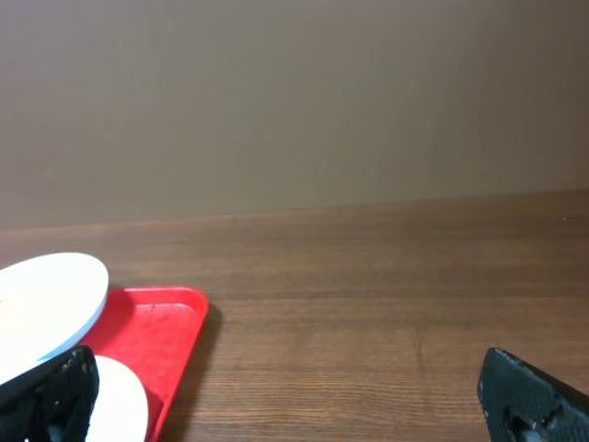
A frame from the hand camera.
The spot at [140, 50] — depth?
Roughly 53.4 centimetres from the viewpoint.
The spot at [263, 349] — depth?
Roughly 35.7 centimetres from the viewpoint.
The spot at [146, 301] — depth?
Roughly 43.1 centimetres from the viewpoint.
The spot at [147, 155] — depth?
Roughly 60.1 centimetres from the viewpoint.
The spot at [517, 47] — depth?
Roughly 50.5 centimetres from the viewpoint.
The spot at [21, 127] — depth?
Roughly 59.3 centimetres from the viewpoint.
